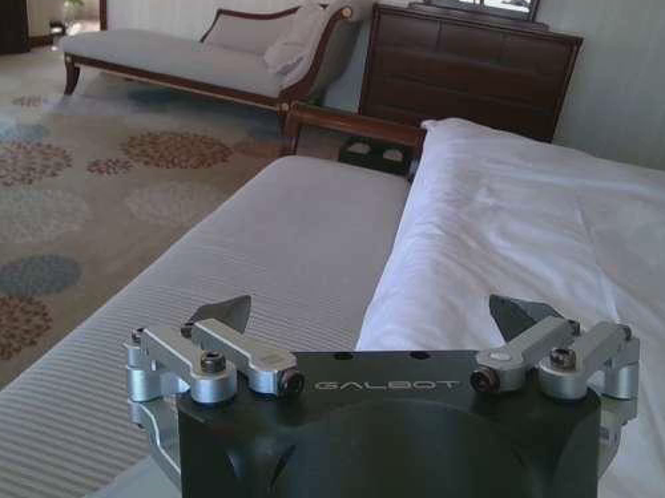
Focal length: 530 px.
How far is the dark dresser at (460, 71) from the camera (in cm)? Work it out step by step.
Physical size ≈ 113.6 cm
Edge pixels: (367, 58), (566, 86)
Size in pixels = √((566 - 367)² + (86 - 58)²) = 201 px
Distance = focal length × physical size / size in pixels = 530 × 113.6 / 201 = 299.5 cm
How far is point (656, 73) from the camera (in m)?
3.20
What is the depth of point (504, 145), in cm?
146.5
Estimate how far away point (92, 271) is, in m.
1.70
